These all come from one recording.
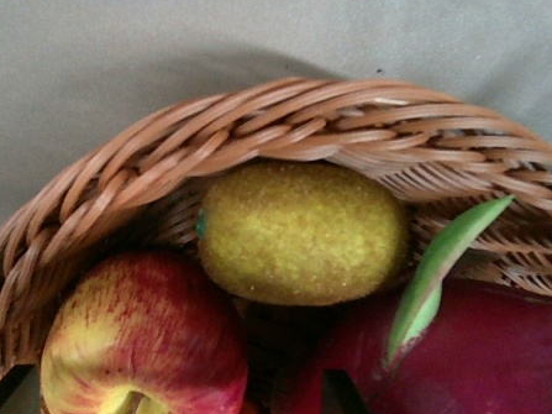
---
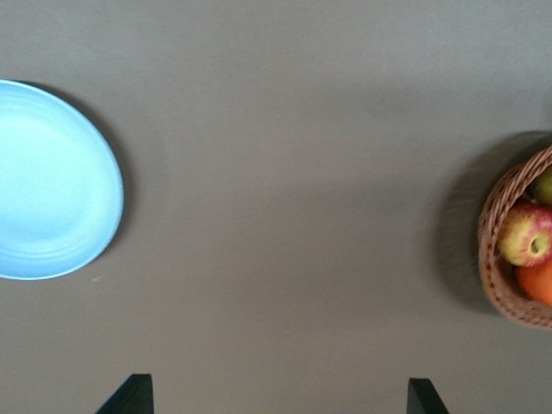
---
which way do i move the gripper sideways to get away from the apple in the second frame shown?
Left.

